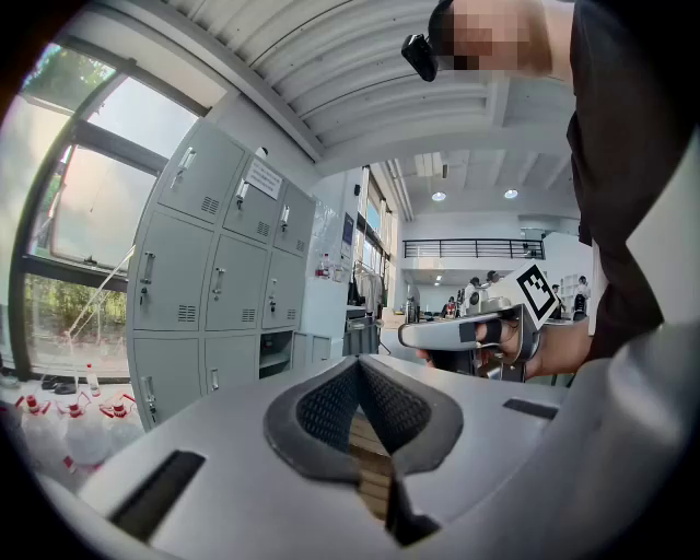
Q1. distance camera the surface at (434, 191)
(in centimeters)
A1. ~533.5 cm

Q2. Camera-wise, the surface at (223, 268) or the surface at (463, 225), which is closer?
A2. The surface at (223, 268)

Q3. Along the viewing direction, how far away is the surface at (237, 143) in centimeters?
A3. ~58.1 cm

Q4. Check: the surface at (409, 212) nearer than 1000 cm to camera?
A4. Yes

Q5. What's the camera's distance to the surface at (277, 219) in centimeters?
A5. ~87.5 cm

